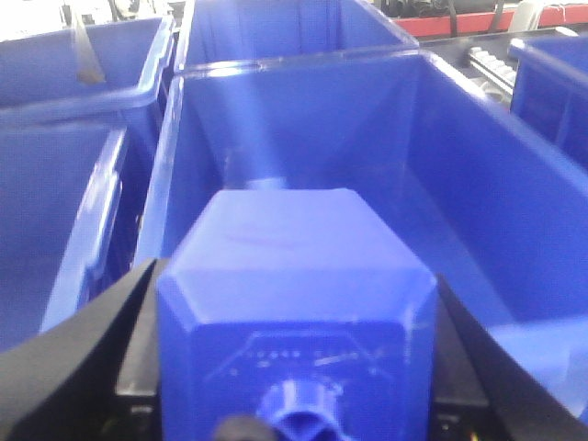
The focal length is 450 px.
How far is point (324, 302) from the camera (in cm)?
6.9
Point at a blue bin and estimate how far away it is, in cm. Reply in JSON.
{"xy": [221, 29], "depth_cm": 98.3}
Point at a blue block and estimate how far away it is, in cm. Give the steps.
Location: (297, 305)
Edges: (159, 315), (434, 315)
Apparent span = 434 − 159 = 275 px
Physical span ≈ 4.3 cm
Distance = focal length × physical span ÷ apparent span = 450 × 4.3 ÷ 275 = 7.0 cm
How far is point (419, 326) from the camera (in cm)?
6.8
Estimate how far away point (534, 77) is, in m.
0.59
